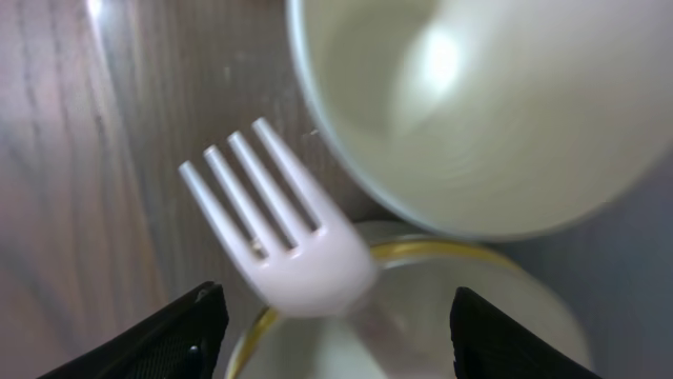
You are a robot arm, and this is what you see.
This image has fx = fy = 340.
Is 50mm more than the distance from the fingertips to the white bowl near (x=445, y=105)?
nope
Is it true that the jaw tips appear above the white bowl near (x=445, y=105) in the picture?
nope
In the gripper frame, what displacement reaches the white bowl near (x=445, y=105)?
right by 46mm, then up by 43mm, then forward by 72mm
